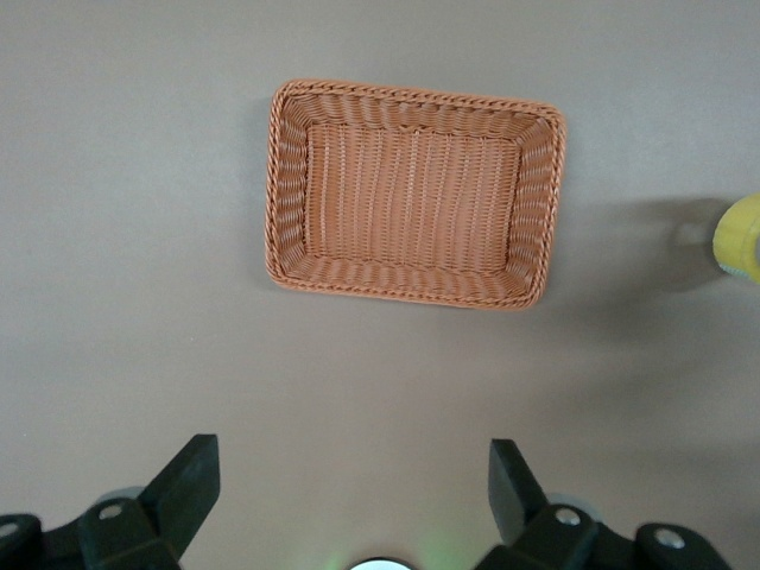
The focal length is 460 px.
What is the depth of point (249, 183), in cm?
60.7
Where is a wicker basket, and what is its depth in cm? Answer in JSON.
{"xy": [416, 190], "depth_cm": 60.4}
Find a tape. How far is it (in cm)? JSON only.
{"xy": [739, 238], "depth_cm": 55.1}
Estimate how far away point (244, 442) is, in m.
0.677
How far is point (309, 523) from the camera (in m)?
0.702
